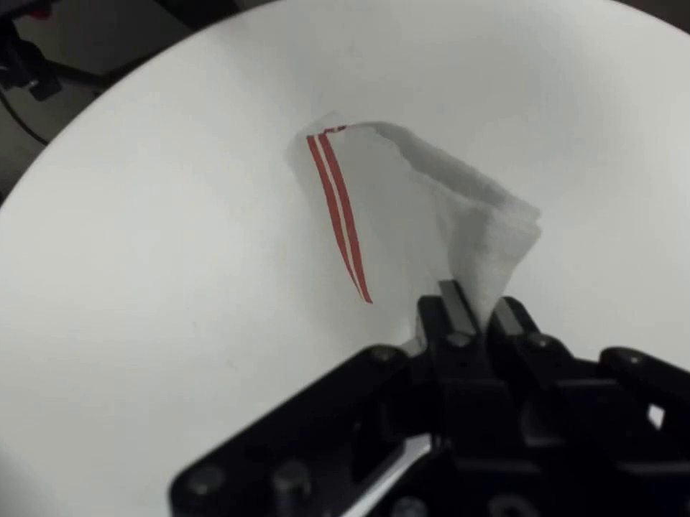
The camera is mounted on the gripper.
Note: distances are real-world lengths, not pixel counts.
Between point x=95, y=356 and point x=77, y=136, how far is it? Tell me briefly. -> Point x=77, y=136 and point x=95, y=356 sit about 19.0 cm from each other.
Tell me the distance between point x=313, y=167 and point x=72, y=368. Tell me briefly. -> Going straight from point x=313, y=167 to point x=72, y=368 covers 27.9 cm.
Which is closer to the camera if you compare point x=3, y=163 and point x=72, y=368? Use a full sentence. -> From the camera's viewpoint, the closer of point x=3, y=163 and point x=72, y=368 is point x=72, y=368.
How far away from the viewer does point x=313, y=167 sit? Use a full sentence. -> The distance between the camera and point x=313, y=167 comes out to 43.1 cm.
